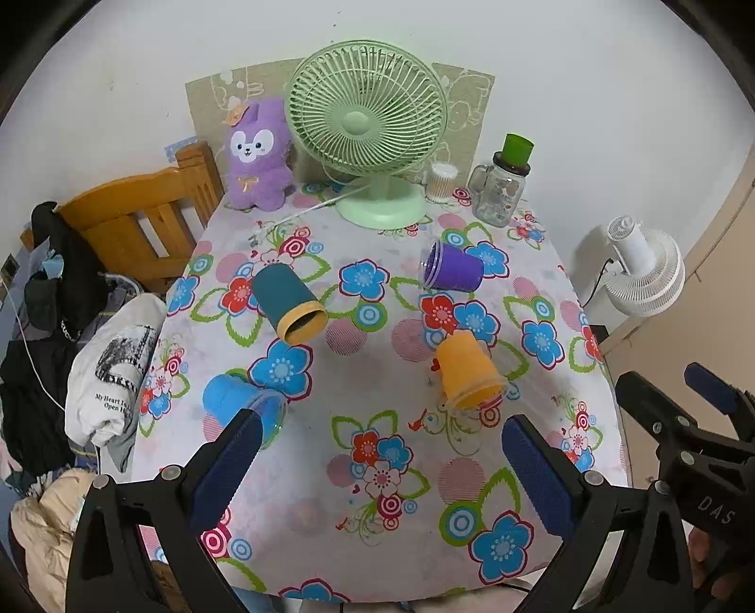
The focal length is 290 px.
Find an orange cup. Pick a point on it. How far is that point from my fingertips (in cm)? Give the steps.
Where the fingertips would meet: at (379, 403), depth: about 13.1 cm
Orange cup: at (467, 373), depth: about 29.8 cm
Ahead = object depth - fingertip depth = 29.8 - 13.1 = 16.7 cm
Right of the fingertips: about 9.4 cm
Down from the fingertips: about 1.3 cm
Distance = sqrt(ahead^2 + right^2 + down^2) = sqrt(16.7^2 + 9.4^2 + 1.3^2) = 19.2 cm
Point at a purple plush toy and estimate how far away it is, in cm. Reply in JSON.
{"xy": [259, 156], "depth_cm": 42.3}
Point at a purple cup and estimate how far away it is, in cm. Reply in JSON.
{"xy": [453, 271], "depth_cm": 38.5}
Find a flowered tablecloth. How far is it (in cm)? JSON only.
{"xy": [378, 495], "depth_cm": 28.1}
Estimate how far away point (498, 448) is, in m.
0.313
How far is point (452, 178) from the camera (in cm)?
50.4
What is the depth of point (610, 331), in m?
1.239
